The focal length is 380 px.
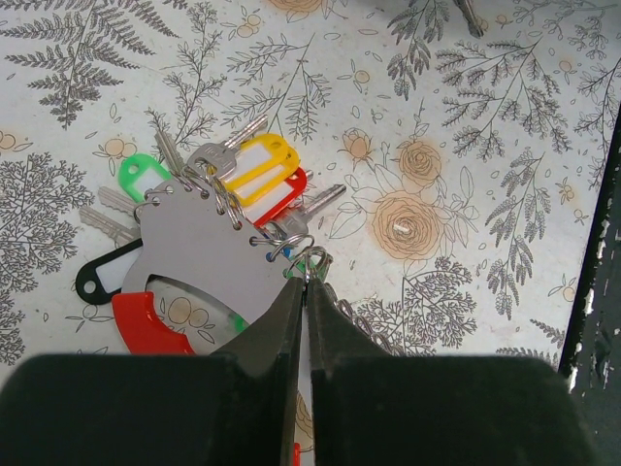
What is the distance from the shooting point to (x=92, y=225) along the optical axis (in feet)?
0.615

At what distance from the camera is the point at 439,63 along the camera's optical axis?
24.3cm

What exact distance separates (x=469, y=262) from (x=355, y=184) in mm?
77

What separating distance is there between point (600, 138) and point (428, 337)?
0.182 meters

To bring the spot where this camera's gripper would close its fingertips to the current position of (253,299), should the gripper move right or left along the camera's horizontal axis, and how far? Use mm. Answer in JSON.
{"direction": "left", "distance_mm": 24}

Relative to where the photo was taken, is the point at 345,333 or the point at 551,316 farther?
the point at 551,316

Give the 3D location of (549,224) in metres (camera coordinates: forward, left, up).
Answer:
(0.225, -0.142, 0.008)

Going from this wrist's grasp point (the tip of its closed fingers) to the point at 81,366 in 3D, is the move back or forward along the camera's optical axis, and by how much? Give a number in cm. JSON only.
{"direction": "back", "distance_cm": 11.6}

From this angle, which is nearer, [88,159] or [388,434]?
[388,434]

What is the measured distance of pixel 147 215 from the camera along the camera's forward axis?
185mm

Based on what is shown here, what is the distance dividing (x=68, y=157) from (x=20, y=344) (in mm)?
93

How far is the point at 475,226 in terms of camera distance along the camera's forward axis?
0.714ft

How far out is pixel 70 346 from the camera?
0.173 metres

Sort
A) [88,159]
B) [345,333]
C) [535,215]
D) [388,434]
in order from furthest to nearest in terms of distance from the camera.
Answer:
[535,215] → [88,159] → [345,333] → [388,434]

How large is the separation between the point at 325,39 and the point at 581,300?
0.717 feet

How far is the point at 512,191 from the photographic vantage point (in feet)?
0.745

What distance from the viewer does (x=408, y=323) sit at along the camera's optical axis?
19.8 cm

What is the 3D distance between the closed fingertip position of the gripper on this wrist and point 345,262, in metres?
0.056

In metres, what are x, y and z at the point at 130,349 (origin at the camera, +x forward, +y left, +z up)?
(0.174, 0.085, -0.052)

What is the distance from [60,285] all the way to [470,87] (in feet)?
0.852

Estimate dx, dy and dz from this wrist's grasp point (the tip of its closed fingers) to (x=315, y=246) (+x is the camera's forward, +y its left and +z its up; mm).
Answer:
(52, -5, 14)

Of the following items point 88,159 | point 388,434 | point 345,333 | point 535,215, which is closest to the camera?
point 388,434

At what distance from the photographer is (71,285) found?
0.179 meters

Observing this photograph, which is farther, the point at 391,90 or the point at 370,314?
the point at 391,90

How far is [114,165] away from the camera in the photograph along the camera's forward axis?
19.6cm

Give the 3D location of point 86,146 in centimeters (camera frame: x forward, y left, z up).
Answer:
(19.7, 11.9, 4.8)

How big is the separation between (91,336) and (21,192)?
0.267 ft
